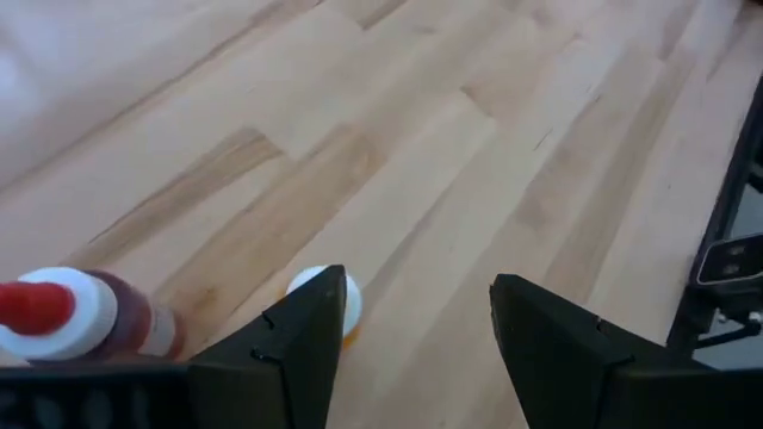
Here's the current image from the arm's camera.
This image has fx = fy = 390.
Q: Please report the left/right offset of the red bottle at (72,316) from the gripper. Reply in plain English.
A: 10.2 cm left or so.
Q: How far back from the lens is the red bottle at (72,316)? Reply in plain English.
A: It's about 11.3 cm away.
